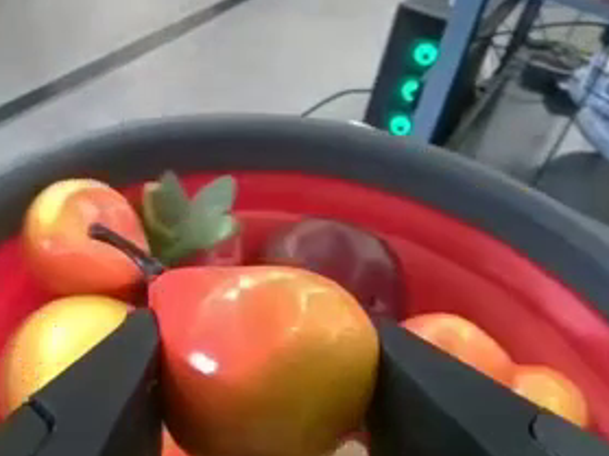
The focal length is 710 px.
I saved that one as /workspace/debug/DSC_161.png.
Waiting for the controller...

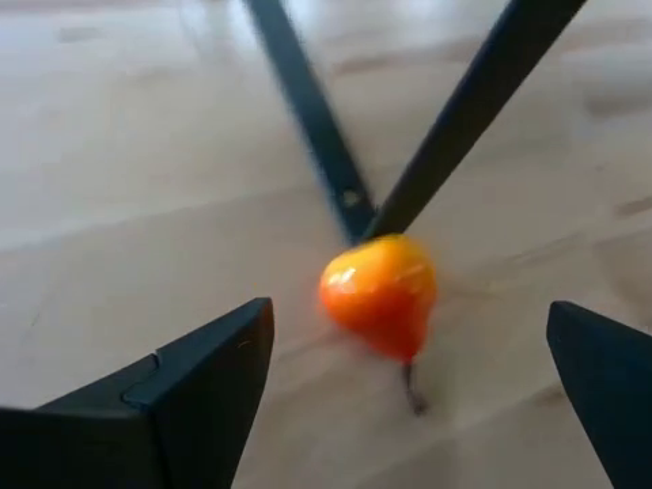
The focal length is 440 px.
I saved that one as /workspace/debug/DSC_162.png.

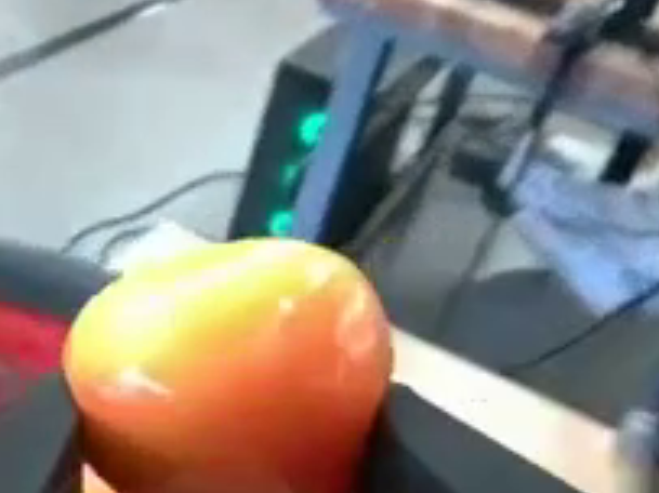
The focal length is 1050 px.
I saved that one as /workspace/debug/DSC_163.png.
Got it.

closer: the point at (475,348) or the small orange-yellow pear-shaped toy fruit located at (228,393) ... The small orange-yellow pear-shaped toy fruit located at (228,393)
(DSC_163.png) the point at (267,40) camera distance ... 3603 millimetres
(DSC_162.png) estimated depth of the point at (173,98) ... 155 millimetres
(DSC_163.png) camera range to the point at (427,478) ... 87 millimetres
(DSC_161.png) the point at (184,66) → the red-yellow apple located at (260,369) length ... 2532 millimetres
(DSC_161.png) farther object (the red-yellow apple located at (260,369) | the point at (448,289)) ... The point at (448,289)
